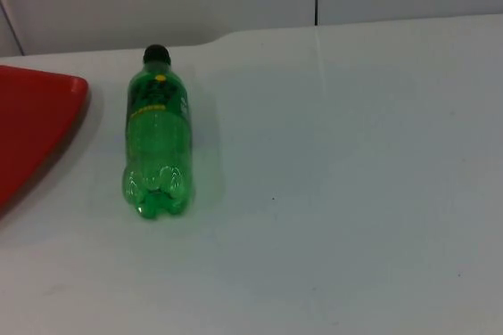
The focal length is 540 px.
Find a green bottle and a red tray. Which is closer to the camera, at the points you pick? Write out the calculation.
Green bottle: at (157, 184), depth ≈ 48.7 cm
Red tray: at (40, 102), depth ≈ 63.3 cm
Depths: 48.7 < 63.3
Closer: green bottle
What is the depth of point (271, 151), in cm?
57.3
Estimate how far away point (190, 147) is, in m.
0.581
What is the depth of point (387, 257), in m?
0.476
